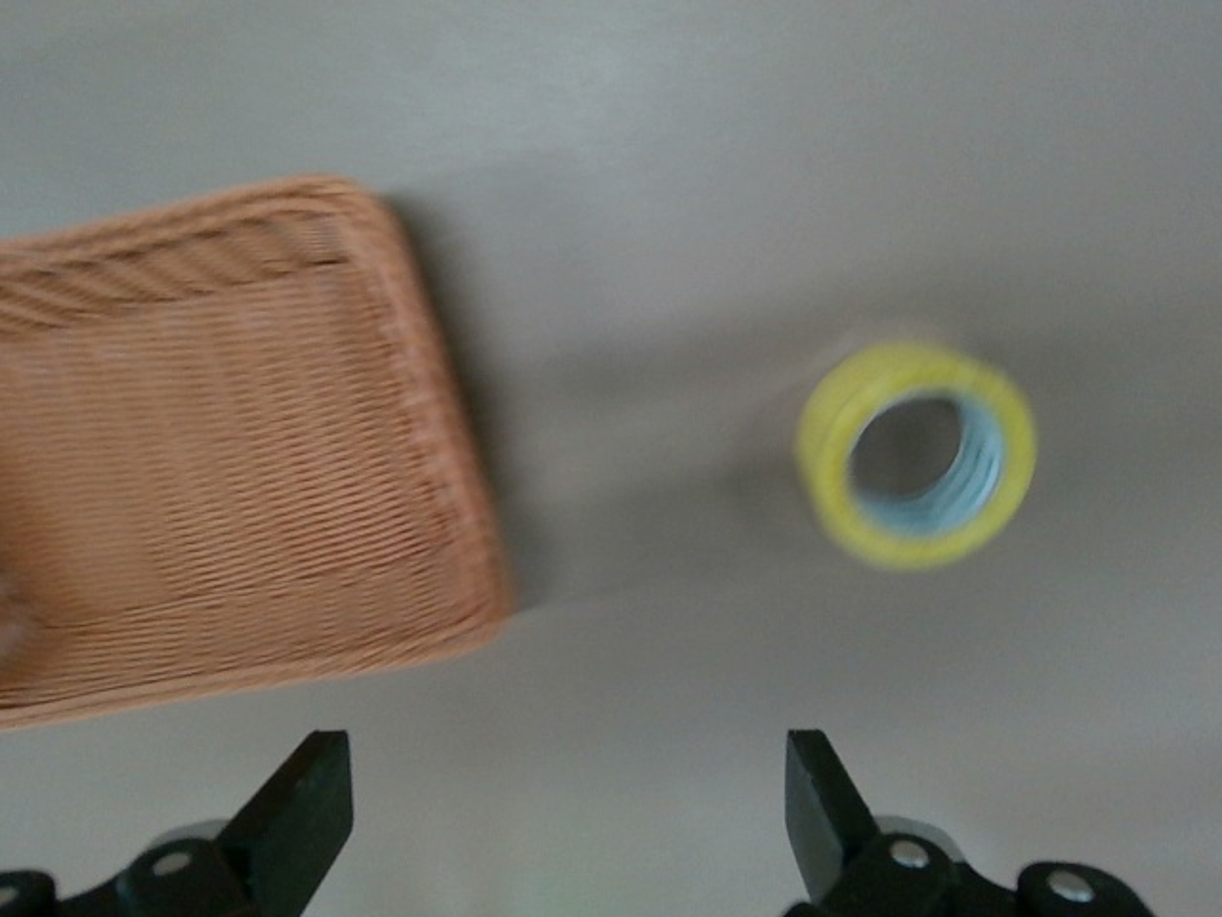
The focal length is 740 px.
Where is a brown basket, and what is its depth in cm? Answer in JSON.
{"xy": [243, 497], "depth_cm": 41.2}
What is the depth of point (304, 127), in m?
0.36
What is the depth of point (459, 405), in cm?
39.4
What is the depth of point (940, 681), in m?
0.44
